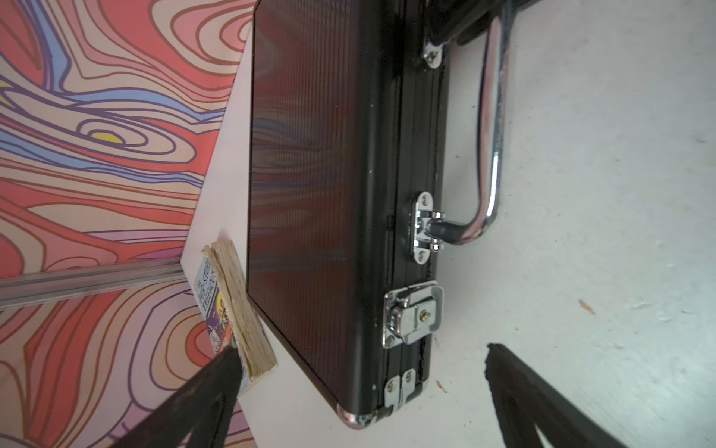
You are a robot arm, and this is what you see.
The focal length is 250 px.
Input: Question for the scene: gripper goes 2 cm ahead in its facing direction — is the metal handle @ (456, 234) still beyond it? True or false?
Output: True.
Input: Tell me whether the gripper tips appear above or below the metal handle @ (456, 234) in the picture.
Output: Below.
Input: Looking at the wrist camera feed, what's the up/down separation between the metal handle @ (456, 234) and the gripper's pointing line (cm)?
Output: up: 3.1
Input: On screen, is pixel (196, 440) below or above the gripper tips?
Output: Below.
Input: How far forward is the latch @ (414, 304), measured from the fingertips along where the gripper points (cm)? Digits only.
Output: 3.3
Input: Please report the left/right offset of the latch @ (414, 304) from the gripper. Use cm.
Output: right: 2.8
